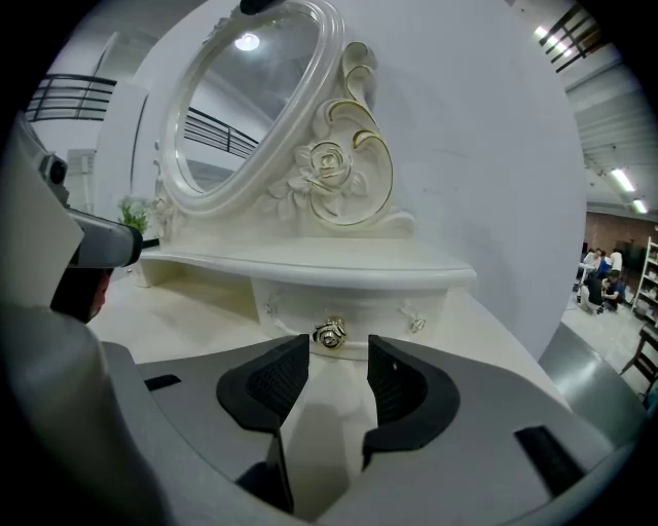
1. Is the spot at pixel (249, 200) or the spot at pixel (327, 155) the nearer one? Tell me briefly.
The spot at pixel (327, 155), I think.
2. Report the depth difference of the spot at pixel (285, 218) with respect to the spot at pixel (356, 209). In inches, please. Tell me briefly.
Approximately 1.3 inches.
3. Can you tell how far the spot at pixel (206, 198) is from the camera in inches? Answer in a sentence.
That's 9.1 inches.
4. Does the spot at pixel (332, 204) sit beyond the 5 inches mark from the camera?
yes
